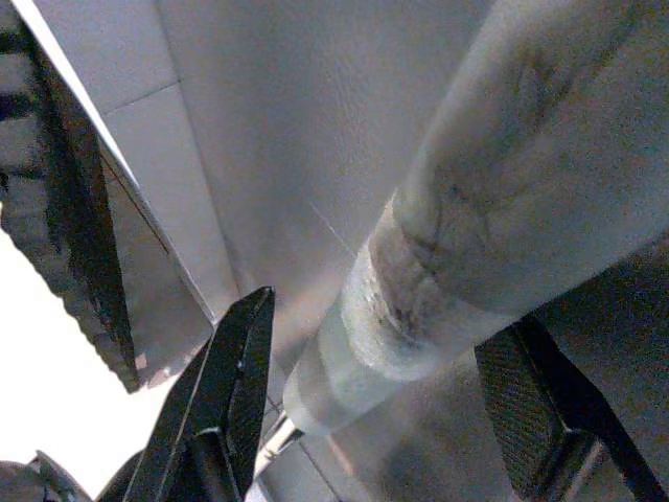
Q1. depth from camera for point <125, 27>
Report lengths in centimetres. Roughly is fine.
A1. 24 centimetres

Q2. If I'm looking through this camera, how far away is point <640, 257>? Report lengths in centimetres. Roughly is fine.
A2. 7 centimetres

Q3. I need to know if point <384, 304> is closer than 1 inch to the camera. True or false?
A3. False

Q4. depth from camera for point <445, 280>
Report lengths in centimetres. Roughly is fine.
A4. 7 centimetres

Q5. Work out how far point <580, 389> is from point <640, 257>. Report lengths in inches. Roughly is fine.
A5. 1 inch

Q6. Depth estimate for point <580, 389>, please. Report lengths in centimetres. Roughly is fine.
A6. 7 centimetres

